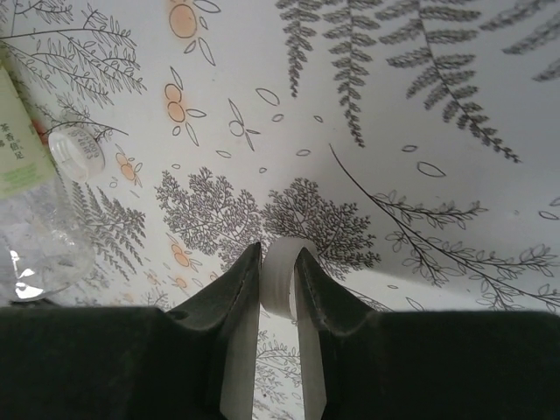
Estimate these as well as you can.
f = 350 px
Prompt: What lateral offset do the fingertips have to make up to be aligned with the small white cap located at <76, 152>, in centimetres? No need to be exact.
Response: left: 11 centimetres

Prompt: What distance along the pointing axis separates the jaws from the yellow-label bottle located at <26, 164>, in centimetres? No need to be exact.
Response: about 6 centimetres

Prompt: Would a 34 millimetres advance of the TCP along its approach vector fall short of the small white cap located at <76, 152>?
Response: yes

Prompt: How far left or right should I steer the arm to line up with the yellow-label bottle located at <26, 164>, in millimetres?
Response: left: 145 millimetres

